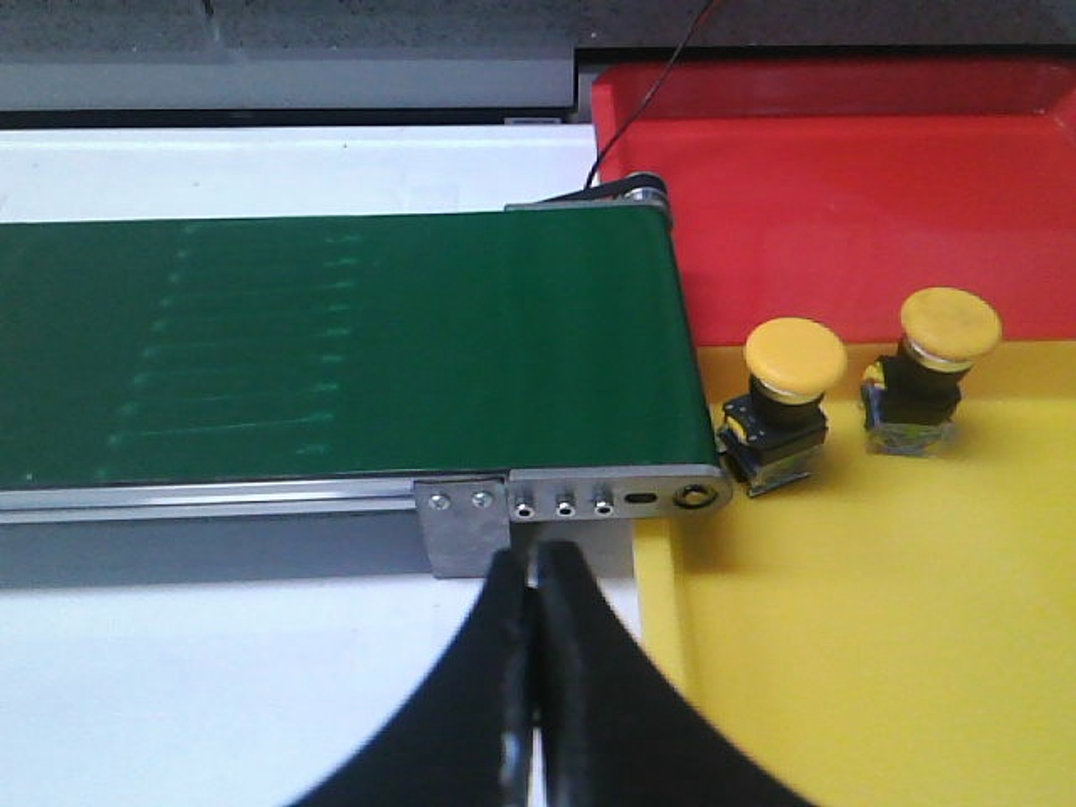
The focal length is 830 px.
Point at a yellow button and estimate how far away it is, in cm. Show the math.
Location: (794, 353)
Edges: (745, 358), (846, 358)
Size in pixels = 846 - 745 = 101 px
True size ≈ 3.7 cm
Depth = focal length · true size / size in pixels = 830 · 3.7 / 101 = 30.4 cm
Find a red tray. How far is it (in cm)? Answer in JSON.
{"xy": [838, 185], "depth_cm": 51.0}
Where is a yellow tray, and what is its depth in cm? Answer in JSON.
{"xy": [868, 621], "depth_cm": 32.5}
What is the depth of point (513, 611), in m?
0.092
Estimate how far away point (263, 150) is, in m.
0.550
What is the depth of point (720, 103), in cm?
54.8
